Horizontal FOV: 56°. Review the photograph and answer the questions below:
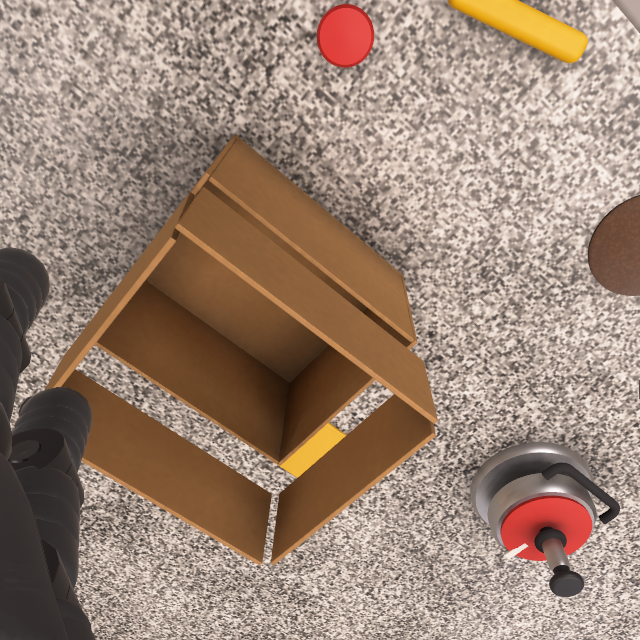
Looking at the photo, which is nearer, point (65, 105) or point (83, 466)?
point (65, 105)

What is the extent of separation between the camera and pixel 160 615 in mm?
663

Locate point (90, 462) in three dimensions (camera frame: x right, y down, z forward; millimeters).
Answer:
(-120, 75, 313)

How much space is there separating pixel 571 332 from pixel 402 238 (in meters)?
0.159

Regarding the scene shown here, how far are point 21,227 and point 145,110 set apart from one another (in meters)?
0.135

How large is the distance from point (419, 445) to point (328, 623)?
0.454 m

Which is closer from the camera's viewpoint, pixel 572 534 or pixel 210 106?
pixel 210 106

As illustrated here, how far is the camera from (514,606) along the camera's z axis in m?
0.636

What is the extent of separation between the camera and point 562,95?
38.9cm

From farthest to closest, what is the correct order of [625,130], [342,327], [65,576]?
1. [625,130]
2. [342,327]
3. [65,576]

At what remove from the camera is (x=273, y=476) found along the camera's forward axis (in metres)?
0.558

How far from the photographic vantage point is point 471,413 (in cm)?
51.5

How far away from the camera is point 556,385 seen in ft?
1.634

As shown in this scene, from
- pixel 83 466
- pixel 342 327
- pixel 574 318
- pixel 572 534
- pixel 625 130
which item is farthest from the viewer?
pixel 83 466

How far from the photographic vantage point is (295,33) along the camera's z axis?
37.6 cm

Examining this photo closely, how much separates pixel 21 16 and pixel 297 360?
0.997 ft

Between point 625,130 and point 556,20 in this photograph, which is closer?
point 556,20

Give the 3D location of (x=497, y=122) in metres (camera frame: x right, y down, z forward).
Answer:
(0.118, -0.132, 0.398)

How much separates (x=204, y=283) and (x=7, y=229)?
0.494 ft

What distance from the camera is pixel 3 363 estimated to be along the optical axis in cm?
9.5

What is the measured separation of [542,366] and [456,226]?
14.6 centimetres

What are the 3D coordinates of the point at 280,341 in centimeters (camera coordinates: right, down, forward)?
(-3.2, 1.7, 48.3)

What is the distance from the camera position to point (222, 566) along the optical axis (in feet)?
2.036
